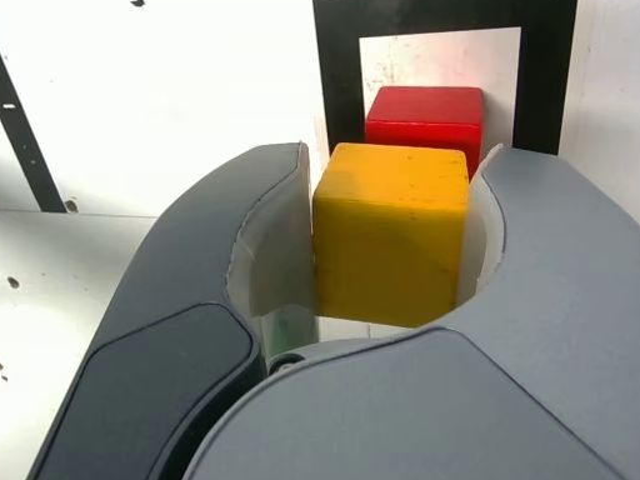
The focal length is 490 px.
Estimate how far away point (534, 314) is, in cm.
6.4
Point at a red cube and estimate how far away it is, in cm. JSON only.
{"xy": [410, 116], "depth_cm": 17.6}
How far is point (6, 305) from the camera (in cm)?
36.4
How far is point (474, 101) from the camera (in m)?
0.184
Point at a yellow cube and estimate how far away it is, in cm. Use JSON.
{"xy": [396, 254], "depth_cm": 11.9}
